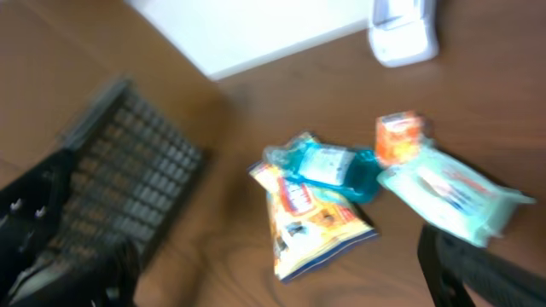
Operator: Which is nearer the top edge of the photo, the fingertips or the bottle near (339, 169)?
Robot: The bottle near (339, 169)
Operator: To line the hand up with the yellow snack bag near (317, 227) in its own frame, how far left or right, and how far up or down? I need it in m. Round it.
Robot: Right by 0.06 m, down by 0.16 m
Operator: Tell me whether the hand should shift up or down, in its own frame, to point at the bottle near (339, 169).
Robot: Down
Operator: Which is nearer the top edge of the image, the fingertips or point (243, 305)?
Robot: The fingertips
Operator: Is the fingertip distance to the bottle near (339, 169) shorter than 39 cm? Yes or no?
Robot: Yes
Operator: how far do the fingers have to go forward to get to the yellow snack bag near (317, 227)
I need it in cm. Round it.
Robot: 21 cm
